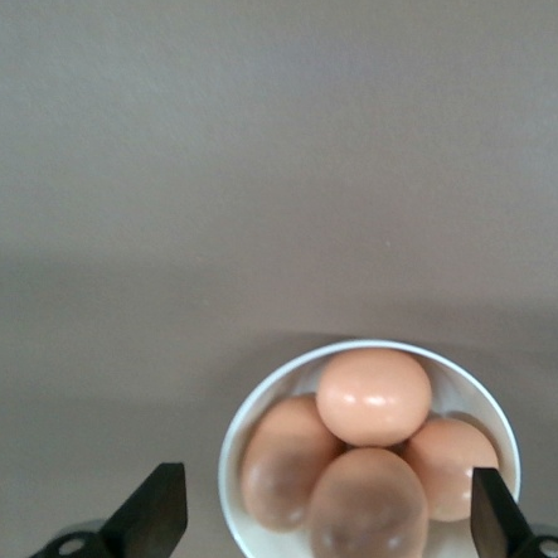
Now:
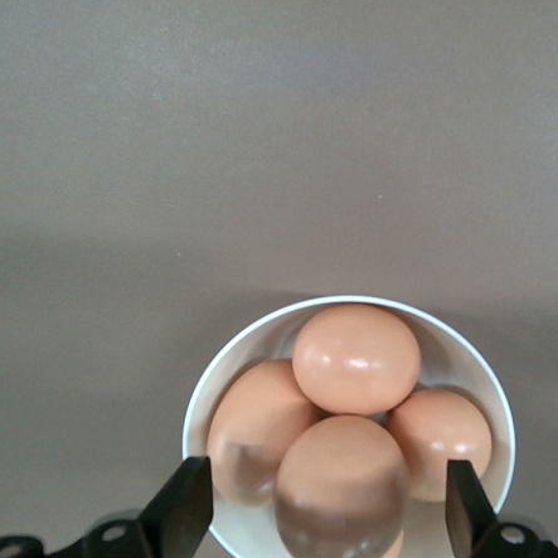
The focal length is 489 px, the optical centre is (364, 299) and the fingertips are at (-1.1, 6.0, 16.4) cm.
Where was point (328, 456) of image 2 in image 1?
[353, 486]
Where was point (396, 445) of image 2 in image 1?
[413, 473]
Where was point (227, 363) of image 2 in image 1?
[257, 403]
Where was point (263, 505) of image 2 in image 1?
[295, 531]
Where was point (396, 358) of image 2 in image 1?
[410, 394]
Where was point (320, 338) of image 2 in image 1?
[341, 379]
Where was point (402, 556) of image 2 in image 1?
out of view
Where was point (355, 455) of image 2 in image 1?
[378, 485]
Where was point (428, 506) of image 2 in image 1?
[444, 526]
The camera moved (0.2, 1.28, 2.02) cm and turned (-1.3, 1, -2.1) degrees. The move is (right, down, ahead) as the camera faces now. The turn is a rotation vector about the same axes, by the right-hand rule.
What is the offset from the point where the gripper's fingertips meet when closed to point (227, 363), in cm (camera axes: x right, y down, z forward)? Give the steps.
Match in image 1: (257, 403)
Lens distortion: small
With the camera's turn undone = (257, 403) rotated by (1.3, -1, 2.1) degrees = (245, 388)
Shift in y = 388 - 363 = 25 px
Pixels from centre = 388 - 299 = 89 px
Depth = (focal length × move down - pixels from centre × move ahead) / shift = (489 × 1.28 - 89 × 2.02) / 25 = (625.92 - 179.78) / 25 = 446.14 / 25 = 17.8 cm
Right of the camera = (x - centre x) × depth / focal length = (227 - 364) × 17.8 / 489 = -5.0 cm
Down from the camera = (y - centre y) × depth / focal length = (363 - 299) × 17.8 / 489 = 2.3 cm
Offset = (right, down, depth) - fingertips = (-5.0, 2.3, 17.8) - (-1.1, 6.0, 16.4) = (-3.9, -3.7, 1.4) cm
Between the fingers? no
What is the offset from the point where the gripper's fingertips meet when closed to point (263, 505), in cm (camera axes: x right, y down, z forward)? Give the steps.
Match in image 1: (295, 531)
Lens distortion: small
With the camera's turn undone = (295, 531) rotated by (1.3, -1, 2.1) degrees = (279, 515)
Shift in x = 279 - 263 = 16 px
Pixels from centre = 279 - 364 = -85 px
Depth = (focal length × move right - pixels from centre × move ahead) / shift = (489 × 0.2 - (-85) × 2.02) / 16 = (97.8 - (-171.7)) / 16 = 269.5 / 16 = 16.8 cm
Right of the camera = (x - centre x) × depth / focal length = (263 - 364) × 16.8 / 489 = -3.5 cm
Down from the camera = (y - centre y) × depth / focal length = (505 - 299) × 16.8 / 489 = 7.1 cm
Offset = (right, down, depth) - fingertips = (-3.5, 7.1, 16.8) - (-1.1, 6.0, 16.4) = (-2.4, 1.1, 0.4) cm
Between the fingers? maybe
